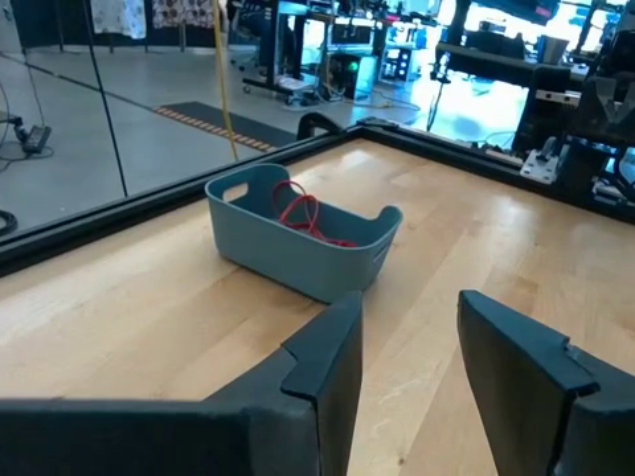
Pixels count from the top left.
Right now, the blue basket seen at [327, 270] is 211 millimeters from the gripper tips.
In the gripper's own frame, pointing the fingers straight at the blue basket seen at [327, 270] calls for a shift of 42 millimeters to the left and 72 millimeters down.
